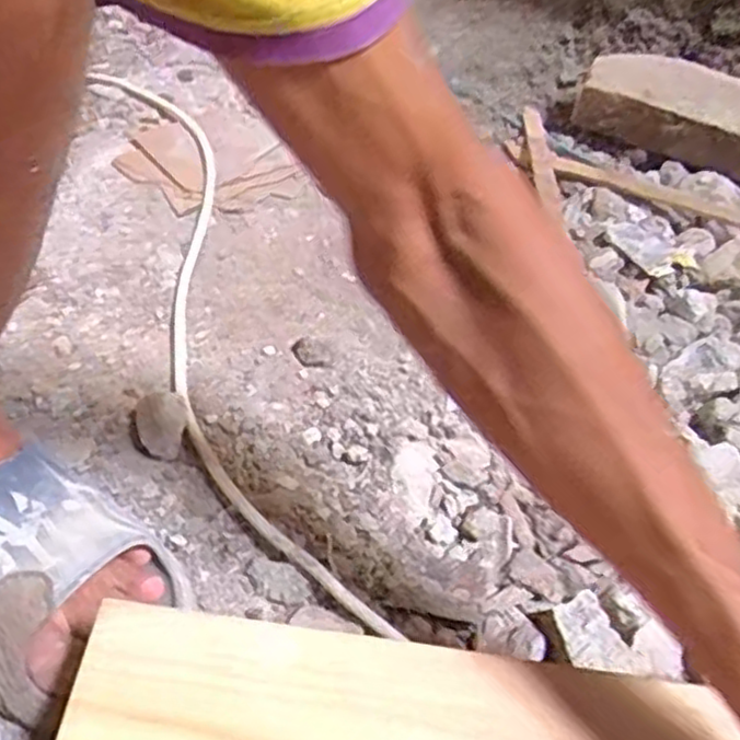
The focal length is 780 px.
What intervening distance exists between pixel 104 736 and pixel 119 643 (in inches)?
1.67

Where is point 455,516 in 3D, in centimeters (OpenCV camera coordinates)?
(6.0, 10.3, 54.6)

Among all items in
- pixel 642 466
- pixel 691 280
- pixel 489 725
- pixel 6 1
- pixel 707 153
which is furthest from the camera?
pixel 707 153

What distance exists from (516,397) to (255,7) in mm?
173

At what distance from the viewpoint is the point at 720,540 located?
1.016ft

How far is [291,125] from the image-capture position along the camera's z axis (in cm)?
28.3

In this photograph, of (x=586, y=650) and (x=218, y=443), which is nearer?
(x=586, y=650)

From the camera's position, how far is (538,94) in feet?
3.164

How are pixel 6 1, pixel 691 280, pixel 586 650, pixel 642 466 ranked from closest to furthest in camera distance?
1. pixel 6 1
2. pixel 642 466
3. pixel 586 650
4. pixel 691 280

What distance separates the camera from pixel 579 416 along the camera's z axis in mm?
307

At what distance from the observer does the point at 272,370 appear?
2.078 ft

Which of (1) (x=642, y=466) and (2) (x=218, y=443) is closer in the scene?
(1) (x=642, y=466)

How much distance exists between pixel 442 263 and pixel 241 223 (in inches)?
18.75

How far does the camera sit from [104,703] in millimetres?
346

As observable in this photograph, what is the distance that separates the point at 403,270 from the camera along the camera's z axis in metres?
0.322

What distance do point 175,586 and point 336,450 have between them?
0.546 feet

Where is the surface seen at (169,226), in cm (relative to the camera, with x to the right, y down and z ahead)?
(-19.3, -13.8, 75.0)

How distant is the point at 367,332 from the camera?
67.2 cm

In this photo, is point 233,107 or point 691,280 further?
point 233,107

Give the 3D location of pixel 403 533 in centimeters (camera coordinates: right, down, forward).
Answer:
(2.3, 11.3, 53.1)

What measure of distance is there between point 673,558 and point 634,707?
132 millimetres

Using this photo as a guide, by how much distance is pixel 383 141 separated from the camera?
11.13 inches

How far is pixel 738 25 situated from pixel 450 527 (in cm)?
72.3
